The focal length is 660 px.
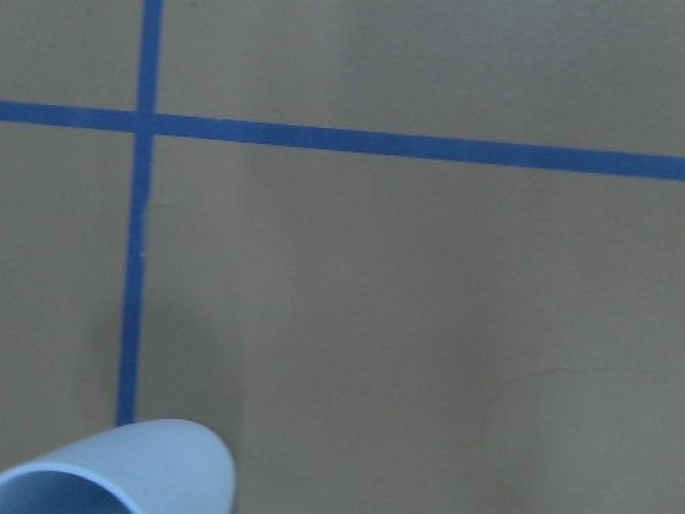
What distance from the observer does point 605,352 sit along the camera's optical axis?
290mm

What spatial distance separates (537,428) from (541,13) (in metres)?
0.18

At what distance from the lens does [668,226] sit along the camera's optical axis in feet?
0.93

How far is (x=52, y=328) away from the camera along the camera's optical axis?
0.34m

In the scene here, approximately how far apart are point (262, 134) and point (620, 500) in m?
0.23

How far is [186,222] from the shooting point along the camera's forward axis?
12.65 inches

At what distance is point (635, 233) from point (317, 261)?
142mm

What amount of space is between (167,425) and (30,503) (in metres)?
0.06

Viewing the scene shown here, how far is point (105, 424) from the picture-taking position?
0.33 metres

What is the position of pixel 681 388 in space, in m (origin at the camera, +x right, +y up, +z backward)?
(0.148, -0.057, -0.285)

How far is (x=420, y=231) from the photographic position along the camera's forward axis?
11.90 inches

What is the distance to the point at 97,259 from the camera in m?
0.33

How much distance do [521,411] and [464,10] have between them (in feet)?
0.59

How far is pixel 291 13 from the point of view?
310mm

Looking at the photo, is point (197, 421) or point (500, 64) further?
point (197, 421)

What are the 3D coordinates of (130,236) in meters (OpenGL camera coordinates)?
(-0.103, 0.010, -0.327)

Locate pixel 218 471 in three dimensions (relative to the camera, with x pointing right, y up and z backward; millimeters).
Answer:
(-55, -95, -292)

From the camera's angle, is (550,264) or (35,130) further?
(35,130)

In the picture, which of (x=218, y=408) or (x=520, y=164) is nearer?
(x=520, y=164)

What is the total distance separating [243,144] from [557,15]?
15.1 centimetres

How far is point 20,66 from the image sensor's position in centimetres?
33.4
